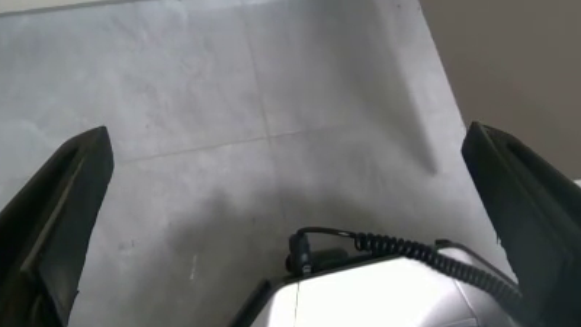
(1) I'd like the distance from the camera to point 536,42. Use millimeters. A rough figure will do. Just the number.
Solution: 612
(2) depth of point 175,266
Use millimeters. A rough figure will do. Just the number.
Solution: 730
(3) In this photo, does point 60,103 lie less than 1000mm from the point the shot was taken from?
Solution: Yes.
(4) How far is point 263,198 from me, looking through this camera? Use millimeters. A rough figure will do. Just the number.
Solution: 781
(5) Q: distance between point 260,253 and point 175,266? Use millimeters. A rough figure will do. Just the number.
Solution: 137
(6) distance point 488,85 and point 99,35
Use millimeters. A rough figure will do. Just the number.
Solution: 602
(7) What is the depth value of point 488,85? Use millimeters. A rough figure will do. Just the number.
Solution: 708
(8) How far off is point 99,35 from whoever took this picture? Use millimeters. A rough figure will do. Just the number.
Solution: 746
